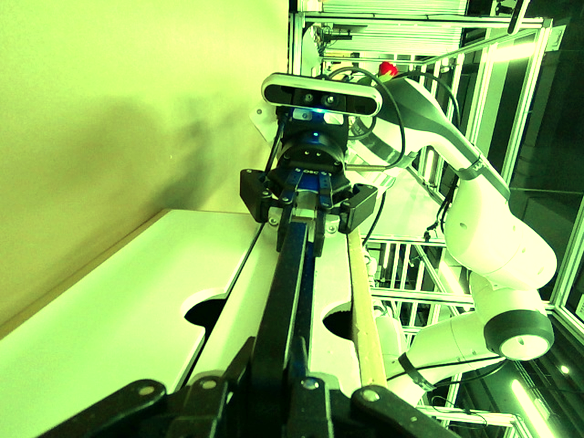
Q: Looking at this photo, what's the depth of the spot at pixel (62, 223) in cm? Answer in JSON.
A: {"value_cm": 23.4}
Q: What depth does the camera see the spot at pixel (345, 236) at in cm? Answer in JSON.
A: {"value_cm": 31.8}
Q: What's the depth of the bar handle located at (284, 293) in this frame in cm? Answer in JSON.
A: {"value_cm": 16.6}
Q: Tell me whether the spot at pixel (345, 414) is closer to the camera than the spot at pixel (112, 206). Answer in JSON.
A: {"value": true}
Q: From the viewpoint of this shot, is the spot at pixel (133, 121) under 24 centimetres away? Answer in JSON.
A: {"value": false}
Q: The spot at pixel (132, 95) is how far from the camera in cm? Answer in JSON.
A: {"value_cm": 30.7}
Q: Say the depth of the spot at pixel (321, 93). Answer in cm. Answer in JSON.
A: {"value_cm": 31.5}
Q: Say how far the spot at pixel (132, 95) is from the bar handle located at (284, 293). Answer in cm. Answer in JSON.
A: {"value_cm": 24.4}
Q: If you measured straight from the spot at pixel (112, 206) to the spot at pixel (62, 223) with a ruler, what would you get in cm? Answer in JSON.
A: {"value_cm": 5.6}
